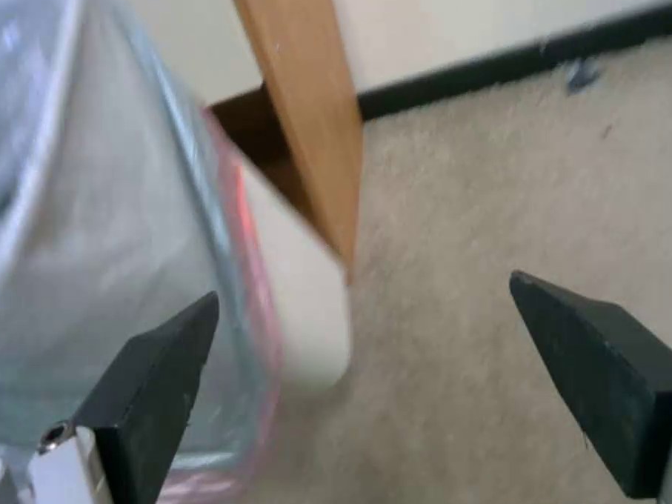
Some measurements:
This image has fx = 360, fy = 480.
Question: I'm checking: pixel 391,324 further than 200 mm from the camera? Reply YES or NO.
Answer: YES

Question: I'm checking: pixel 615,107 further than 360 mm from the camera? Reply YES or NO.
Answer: YES

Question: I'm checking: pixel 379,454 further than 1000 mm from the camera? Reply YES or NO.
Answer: NO

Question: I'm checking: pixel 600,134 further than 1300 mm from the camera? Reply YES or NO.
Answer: NO

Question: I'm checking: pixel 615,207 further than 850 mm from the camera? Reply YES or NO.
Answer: NO

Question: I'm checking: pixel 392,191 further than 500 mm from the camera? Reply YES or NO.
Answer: YES

